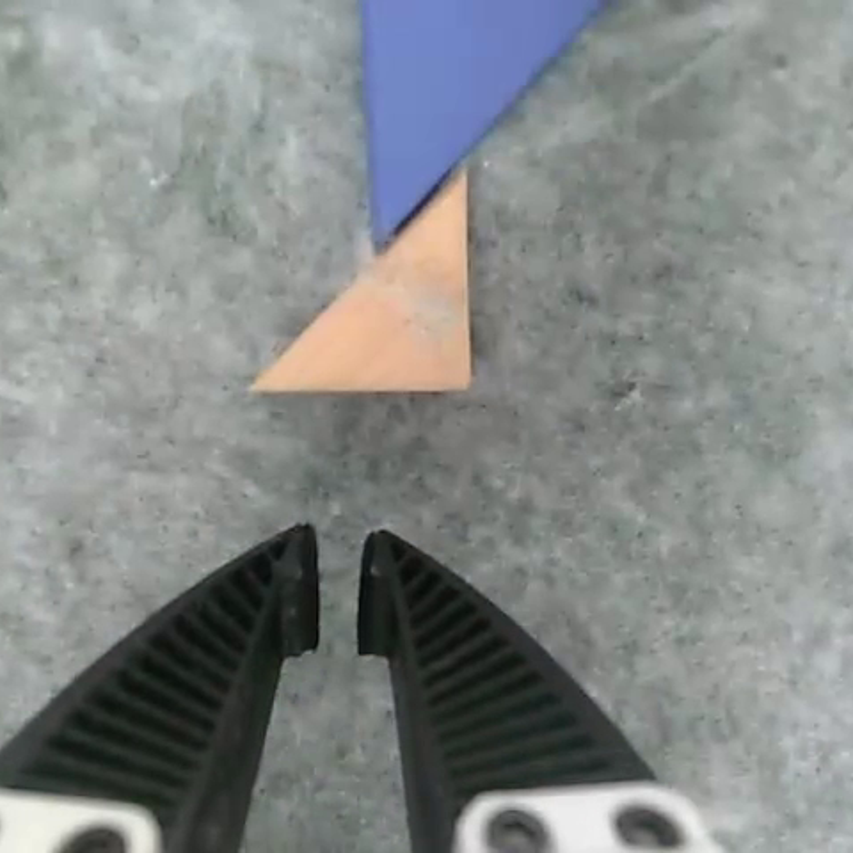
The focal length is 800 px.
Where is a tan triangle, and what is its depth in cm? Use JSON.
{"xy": [395, 327], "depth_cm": 12.6}
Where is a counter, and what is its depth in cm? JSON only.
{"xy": [6, 267], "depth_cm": 12.7}
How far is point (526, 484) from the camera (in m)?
0.140
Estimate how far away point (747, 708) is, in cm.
14.8
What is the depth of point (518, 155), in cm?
13.5
